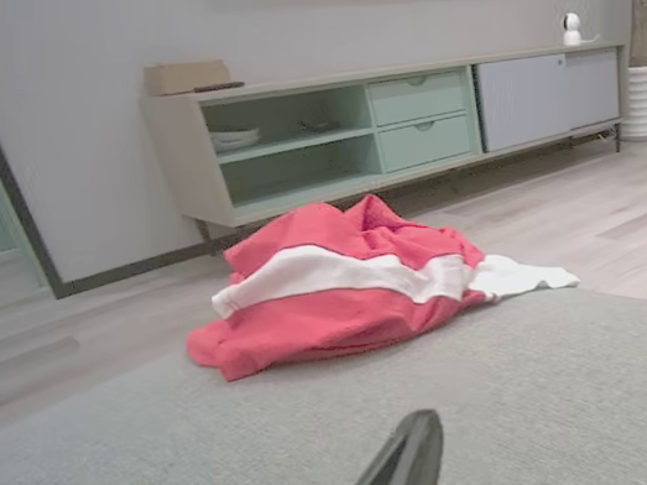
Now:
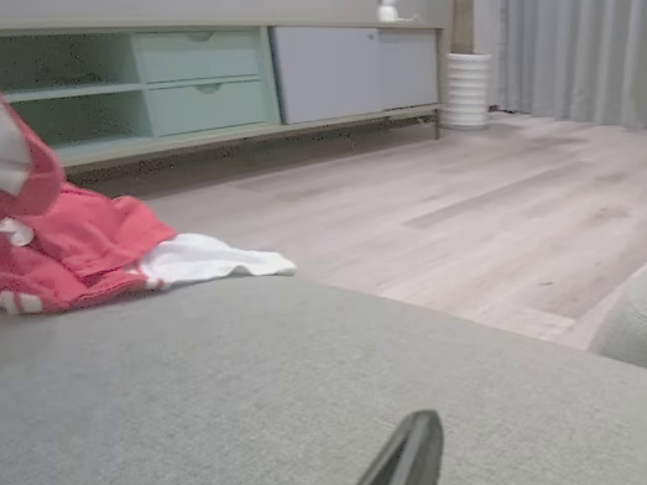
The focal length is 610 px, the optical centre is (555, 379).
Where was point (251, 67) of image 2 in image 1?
[459, 103]
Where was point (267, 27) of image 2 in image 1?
[471, 66]
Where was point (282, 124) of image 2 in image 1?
[484, 152]
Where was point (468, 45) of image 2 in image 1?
[646, 57]
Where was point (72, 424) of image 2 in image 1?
[491, 406]
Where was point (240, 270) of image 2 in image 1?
[542, 284]
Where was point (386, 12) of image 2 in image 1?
[571, 37]
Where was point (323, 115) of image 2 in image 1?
[518, 140]
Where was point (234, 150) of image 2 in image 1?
[439, 179]
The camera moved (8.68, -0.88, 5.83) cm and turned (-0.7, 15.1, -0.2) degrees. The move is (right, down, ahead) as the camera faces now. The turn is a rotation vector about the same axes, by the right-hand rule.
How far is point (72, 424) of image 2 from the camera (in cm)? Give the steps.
Same point in image 1: (491, 406)
Lens distortion: too large to triangulate
Estimated depth: about 25.9 cm
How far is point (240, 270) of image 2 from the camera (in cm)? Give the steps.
Same point in image 1: (542, 284)
Lens distortion: small
Without the rotation = (542, 284) rotated by (0.7, -15.1, 0.2) degrees = (377, 272)
Parallax in x = 377 - 240 = 137 px
Pixels from centre = 377 - 555 = -178 px
Depth = (focal length * move right - pixels from centre * move ahead) / parallax = (610 * 8.68 - (-178) * 5.83) / 137 = (5294.8 - (-1037.74)) / 137 = 6332.54 / 137 = 46.2 cm
